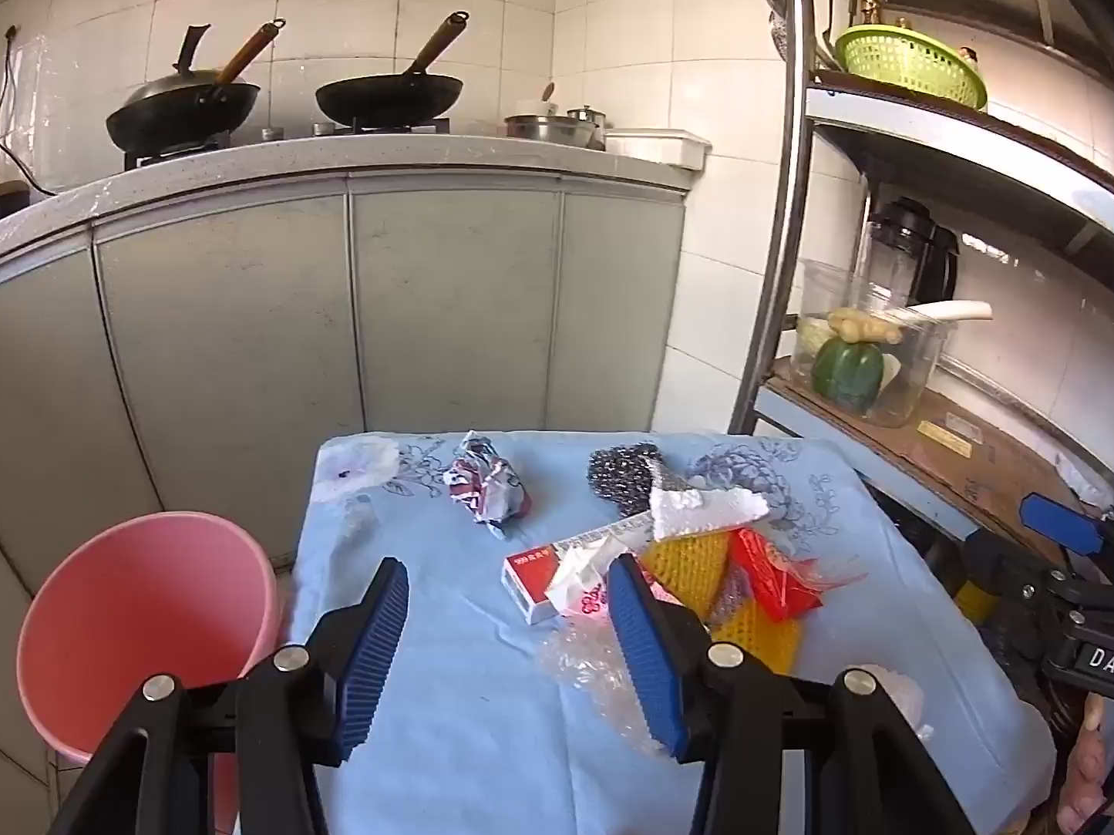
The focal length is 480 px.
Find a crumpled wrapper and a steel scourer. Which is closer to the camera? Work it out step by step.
Crumpled wrapper: pixel (486, 483), depth ≈ 32.2 cm
Steel scourer: pixel (622, 472), depth ≈ 36.1 cm
Depths: 32.2 < 36.1
Closer: crumpled wrapper
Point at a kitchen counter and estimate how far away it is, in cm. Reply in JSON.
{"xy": [359, 163], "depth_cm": 58.0}
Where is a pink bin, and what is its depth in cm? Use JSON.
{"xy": [144, 610], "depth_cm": 31.2}
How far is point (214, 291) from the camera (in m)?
0.563
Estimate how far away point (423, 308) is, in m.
0.773
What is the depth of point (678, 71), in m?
0.831
